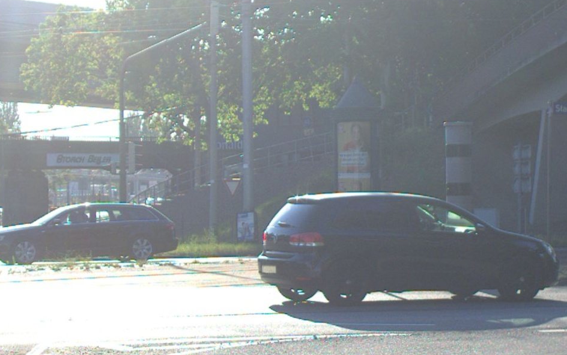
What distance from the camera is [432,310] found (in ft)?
85.0

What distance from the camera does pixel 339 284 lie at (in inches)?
1042

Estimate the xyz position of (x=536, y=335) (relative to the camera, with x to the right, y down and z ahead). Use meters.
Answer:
(2.68, 1.67, 21.87)

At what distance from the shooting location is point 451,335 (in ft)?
71.3

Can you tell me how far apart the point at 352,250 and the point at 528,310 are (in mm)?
2375

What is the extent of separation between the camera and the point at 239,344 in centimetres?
2045

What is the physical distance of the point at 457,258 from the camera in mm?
27118

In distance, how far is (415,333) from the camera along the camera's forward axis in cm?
2196

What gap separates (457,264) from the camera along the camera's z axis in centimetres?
2712

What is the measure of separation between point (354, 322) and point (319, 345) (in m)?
3.51

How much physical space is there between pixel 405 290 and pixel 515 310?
1620 mm

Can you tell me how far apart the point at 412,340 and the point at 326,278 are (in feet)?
19.1

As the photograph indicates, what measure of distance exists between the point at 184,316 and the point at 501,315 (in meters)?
3.86

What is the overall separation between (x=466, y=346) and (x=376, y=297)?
8.65 m

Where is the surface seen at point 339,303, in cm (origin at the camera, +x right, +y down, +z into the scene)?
(74, 165, 2716)

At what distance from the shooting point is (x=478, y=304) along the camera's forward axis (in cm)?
2741

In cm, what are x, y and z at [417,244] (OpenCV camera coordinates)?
(176, 87, 2693)

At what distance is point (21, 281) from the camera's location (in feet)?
111
